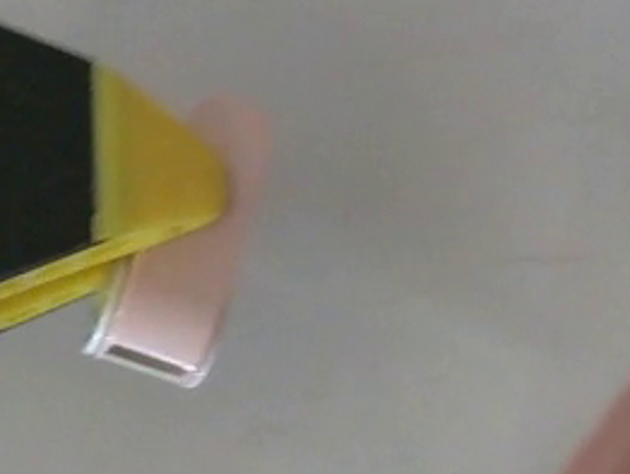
1. how far away is point [138, 49] from the camera in this shot
Use mm. Number only.
446
2. point [390, 249] further from lens than the stapler at [162, 311]
yep
3. From point [138, 49], how far is the stapler at [162, 311]? Use mm. Number only.
271
4. Where along the depth axis is point [176, 472], counting from the camera? Use mm. Number only.
325
5. Camera distance of point [342, 338]? Use mm. Number only.
306
6. Guess how far point [626, 10] is from the lens. Use mm. Number only.
293
7. What is the depth value of point [400, 49]? Use mm. Number only.
343
